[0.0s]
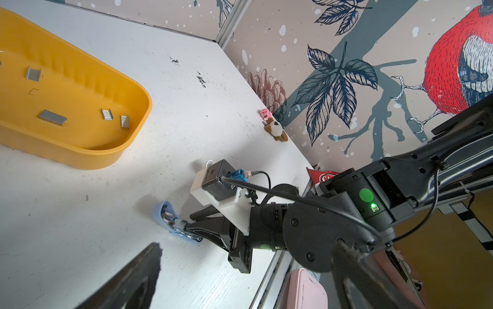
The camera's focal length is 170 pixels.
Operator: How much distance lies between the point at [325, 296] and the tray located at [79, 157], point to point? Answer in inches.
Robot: about 19.8 in
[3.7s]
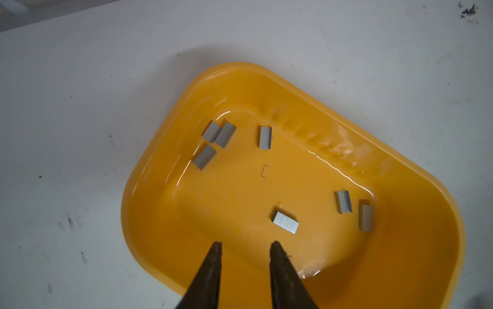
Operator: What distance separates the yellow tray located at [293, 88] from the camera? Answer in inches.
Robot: about 5.4 in
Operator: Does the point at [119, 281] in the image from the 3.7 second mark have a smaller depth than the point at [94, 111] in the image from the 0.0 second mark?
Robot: yes
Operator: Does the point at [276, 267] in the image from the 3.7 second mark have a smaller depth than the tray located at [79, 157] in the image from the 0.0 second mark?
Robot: yes
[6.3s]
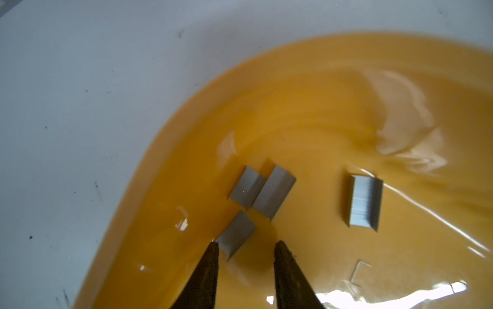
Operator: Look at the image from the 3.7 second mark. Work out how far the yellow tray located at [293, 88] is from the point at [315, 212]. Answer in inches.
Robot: about 5.0 in
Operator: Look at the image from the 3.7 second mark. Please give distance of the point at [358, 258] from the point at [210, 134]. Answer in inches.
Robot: about 7.9 in
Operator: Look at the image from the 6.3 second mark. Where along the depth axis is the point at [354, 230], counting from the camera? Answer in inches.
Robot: about 3.5 in
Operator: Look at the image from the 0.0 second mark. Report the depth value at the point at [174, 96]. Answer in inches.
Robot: about 17.9 in
